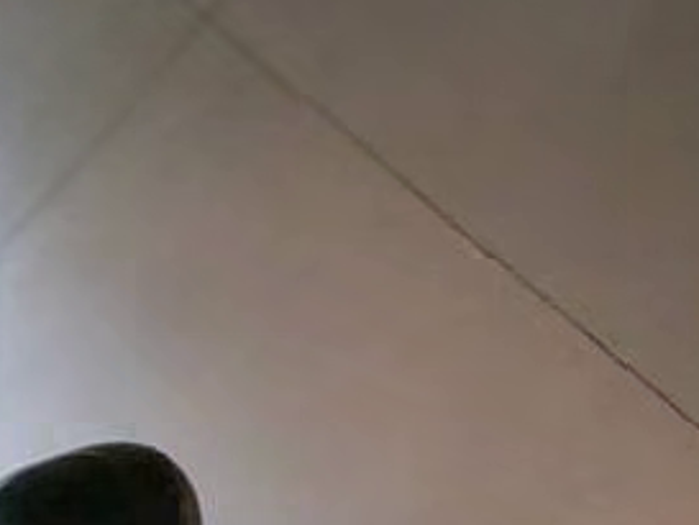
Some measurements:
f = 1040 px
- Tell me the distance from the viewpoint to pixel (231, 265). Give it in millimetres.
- about 683 mm
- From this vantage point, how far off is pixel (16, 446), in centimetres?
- about 68.7 cm
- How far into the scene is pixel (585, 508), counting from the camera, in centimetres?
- about 60.8 cm
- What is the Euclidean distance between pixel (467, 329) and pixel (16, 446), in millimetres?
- about 302 mm
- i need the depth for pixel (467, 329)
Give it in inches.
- about 25.4 in
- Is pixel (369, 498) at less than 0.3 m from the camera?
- nope
